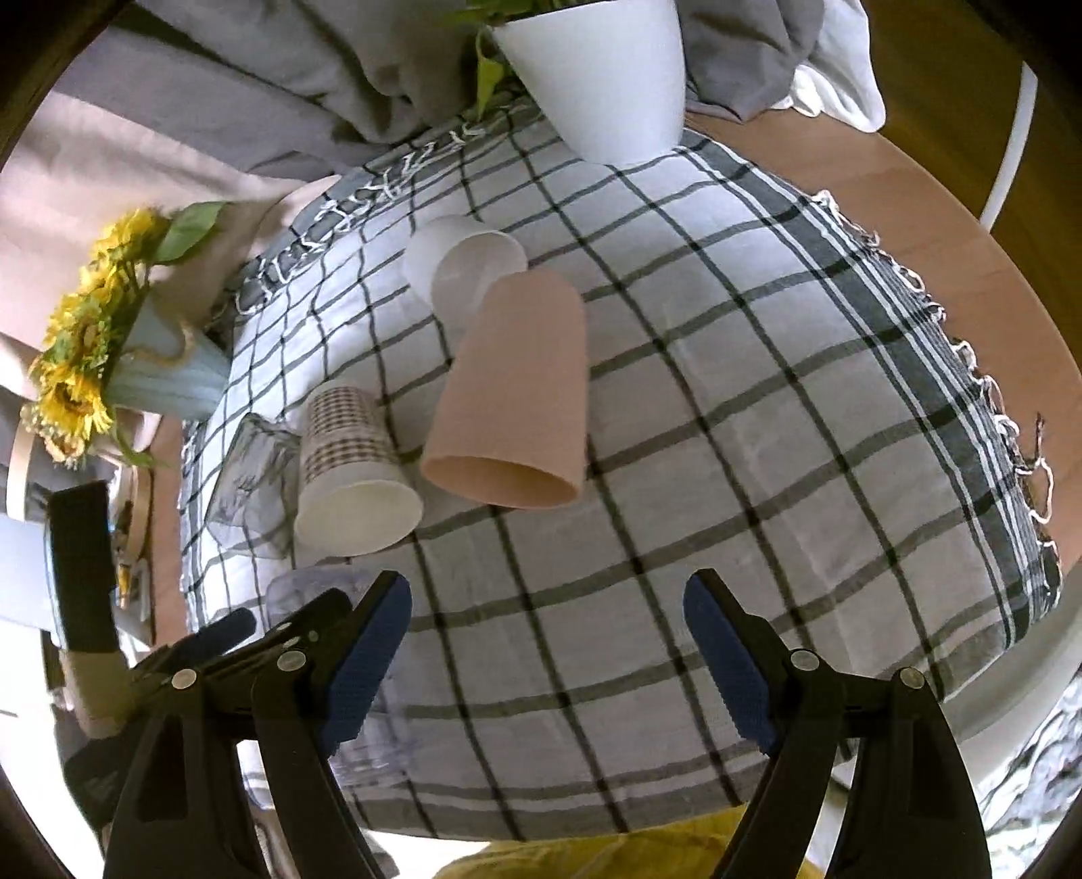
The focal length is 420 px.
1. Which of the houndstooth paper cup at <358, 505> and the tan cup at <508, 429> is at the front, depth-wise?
The tan cup.
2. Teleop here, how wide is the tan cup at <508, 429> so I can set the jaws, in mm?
65 millimeters.
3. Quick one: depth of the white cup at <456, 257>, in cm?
21.5 centimeters.
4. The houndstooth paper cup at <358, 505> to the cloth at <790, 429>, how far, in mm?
227 millimeters.
